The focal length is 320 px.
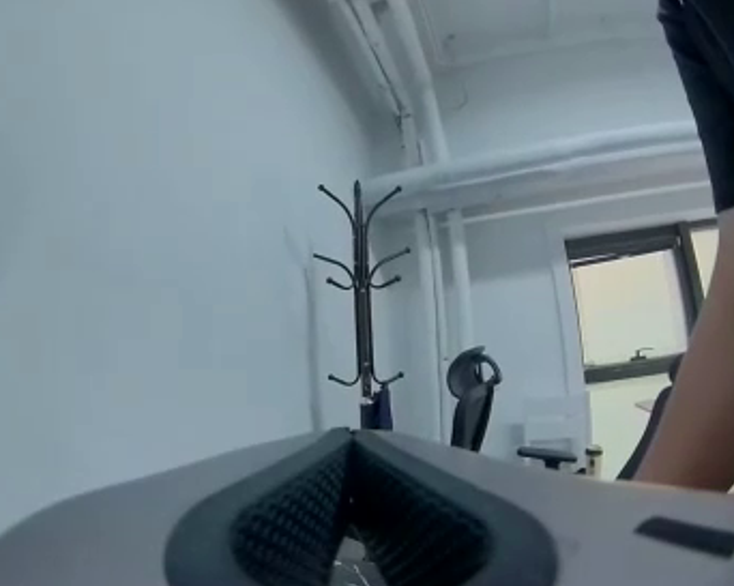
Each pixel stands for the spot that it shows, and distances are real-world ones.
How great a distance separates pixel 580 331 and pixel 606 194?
0.892 meters

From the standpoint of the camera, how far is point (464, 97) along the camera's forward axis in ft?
6.431

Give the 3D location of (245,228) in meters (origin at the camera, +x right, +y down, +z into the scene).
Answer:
(-0.374, -0.197, 0.944)

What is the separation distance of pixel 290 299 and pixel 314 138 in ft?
2.623

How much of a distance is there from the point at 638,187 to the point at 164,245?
99.40 inches

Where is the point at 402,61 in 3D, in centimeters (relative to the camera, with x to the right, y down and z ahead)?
(24.1, -148.1, 178.1)

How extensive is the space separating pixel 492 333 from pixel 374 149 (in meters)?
1.461

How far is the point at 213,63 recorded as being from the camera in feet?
2.693

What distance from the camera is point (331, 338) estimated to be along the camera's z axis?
1.376m

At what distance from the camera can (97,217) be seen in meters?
0.517

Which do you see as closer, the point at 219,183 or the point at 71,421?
the point at 71,421

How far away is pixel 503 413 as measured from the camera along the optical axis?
1769mm

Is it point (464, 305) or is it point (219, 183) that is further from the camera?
point (464, 305)

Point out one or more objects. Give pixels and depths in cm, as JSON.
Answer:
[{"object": "coat stand", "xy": [361, 301], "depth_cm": 110.6}]

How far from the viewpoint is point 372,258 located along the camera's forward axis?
194.2 cm

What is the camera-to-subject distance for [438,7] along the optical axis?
5.636ft

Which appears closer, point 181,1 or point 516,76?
point 181,1

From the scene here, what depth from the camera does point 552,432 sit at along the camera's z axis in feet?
5.421
